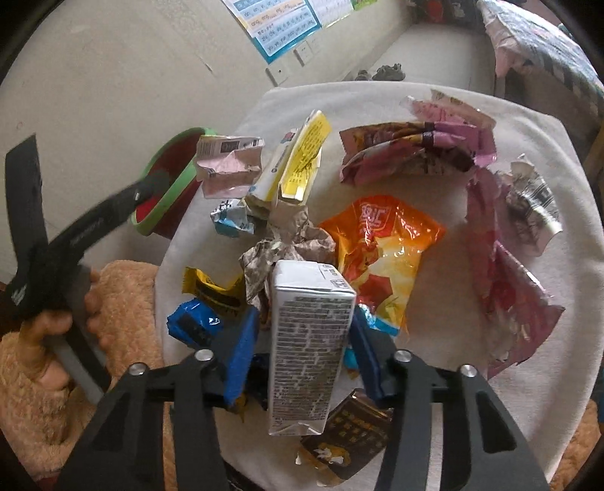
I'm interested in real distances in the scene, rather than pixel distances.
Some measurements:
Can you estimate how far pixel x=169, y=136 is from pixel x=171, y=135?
roughly 0.9 cm
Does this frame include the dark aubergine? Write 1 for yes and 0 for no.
0
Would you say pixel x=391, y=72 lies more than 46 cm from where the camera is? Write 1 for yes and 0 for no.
1
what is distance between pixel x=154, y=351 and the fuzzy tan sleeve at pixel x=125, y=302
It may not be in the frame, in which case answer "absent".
roughly 8.0 cm
